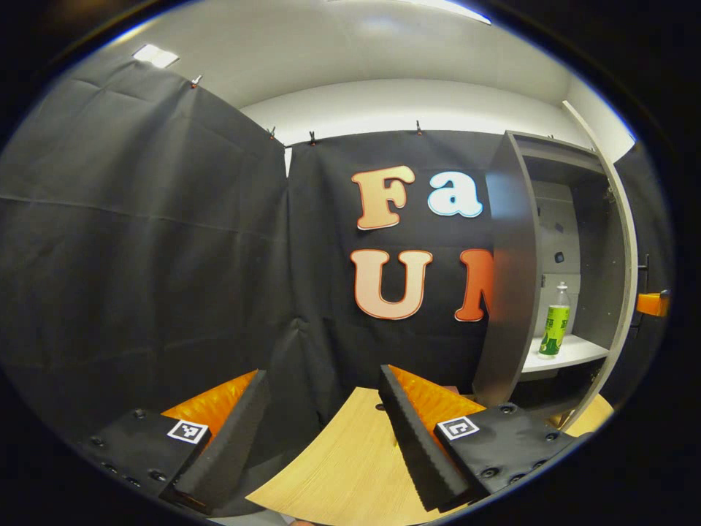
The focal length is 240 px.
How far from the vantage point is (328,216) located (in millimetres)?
1049

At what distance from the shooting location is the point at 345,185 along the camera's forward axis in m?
1.020

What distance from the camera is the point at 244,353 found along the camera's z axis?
0.673 meters

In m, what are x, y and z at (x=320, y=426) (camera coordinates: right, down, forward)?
(-0.133, 1.043, 1.005)

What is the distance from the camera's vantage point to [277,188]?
946 millimetres

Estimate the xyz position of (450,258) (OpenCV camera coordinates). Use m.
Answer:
(0.392, -0.022, 0.856)

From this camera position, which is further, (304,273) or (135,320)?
(304,273)

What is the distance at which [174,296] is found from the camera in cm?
45.1

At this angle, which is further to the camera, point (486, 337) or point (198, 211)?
point (486, 337)

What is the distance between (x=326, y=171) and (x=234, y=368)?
40.60 inches

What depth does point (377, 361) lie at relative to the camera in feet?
3.087

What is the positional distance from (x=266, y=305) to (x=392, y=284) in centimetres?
50.3

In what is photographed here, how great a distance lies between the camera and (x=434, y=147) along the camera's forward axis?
91.9 cm

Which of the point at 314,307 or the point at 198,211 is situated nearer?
the point at 198,211

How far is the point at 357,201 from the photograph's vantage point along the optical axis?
1003 millimetres

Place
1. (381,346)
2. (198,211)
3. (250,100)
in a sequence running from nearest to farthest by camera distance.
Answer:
(198,211), (381,346), (250,100)

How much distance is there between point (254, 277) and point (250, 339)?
25.1cm

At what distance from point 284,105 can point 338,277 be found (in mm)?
1906

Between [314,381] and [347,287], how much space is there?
0.553m

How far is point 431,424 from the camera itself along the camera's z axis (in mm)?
73

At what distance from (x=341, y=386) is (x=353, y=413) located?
34.7cm

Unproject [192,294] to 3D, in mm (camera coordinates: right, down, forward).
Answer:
(-412, 93, 507)

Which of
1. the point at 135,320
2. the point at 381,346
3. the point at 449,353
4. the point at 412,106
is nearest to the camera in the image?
the point at 135,320
